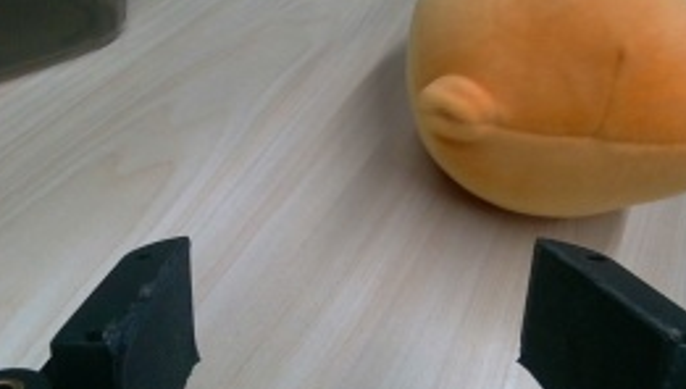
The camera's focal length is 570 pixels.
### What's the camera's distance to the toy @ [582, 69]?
Approximately 18.2 centimeters.

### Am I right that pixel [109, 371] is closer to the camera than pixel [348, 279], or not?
Yes

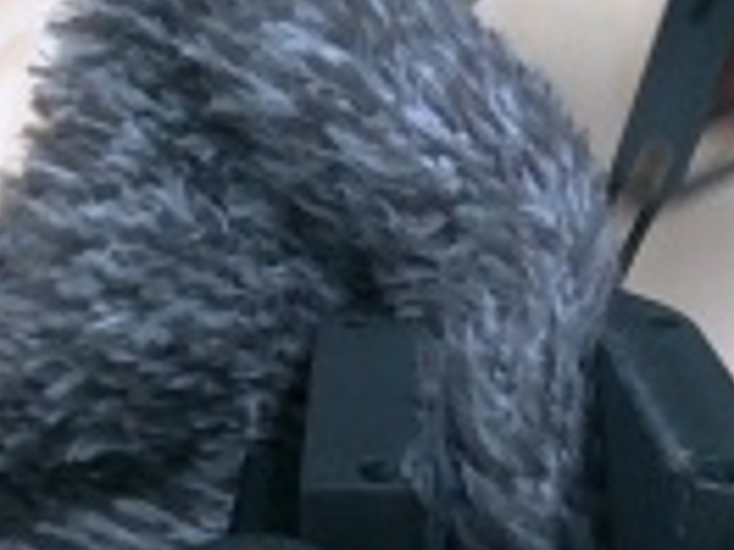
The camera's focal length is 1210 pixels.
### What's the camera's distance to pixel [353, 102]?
Approximately 9.2 centimeters.

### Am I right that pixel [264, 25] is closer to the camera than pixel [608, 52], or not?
Yes

